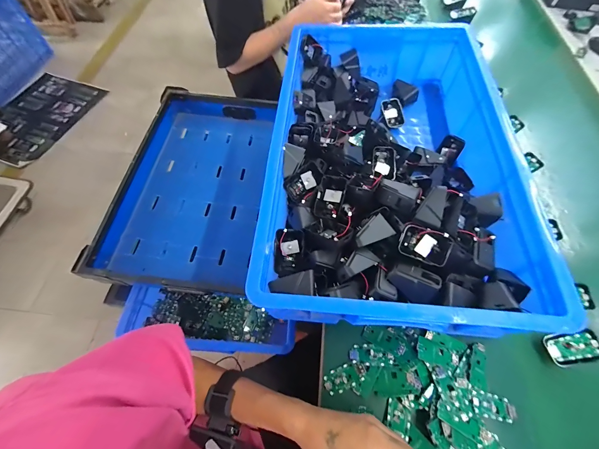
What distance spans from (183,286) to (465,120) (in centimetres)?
69.5

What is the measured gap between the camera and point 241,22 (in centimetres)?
72.6

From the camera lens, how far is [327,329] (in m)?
0.44

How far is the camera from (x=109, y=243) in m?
0.69

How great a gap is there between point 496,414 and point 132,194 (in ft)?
2.99

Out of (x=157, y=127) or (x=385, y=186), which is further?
(x=157, y=127)

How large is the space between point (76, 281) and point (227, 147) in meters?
1.07

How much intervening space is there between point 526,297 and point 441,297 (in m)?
0.11

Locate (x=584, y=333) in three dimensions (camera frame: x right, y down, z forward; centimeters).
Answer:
(43.3, 16.6, 40.5)

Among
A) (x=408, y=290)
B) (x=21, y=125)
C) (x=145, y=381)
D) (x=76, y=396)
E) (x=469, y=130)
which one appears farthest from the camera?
(x=21, y=125)

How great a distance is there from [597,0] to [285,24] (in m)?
1.09

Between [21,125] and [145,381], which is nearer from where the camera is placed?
[145,381]

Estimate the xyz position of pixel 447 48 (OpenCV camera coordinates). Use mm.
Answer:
(348, -413, 625)

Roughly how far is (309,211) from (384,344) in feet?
0.79

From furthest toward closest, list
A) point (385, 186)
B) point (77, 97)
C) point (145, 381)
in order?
point (77, 97), point (385, 186), point (145, 381)

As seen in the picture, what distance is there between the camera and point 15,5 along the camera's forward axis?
1.72 metres

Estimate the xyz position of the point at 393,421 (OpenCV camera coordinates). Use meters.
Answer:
(0.132, 0.276, 0.373)

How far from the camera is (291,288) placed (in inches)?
14.46

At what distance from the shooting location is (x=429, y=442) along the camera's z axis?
358 mm

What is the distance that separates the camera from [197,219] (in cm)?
73.0

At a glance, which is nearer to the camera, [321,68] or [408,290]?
[408,290]

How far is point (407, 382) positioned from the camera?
382 millimetres

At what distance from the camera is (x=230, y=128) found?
0.88 metres
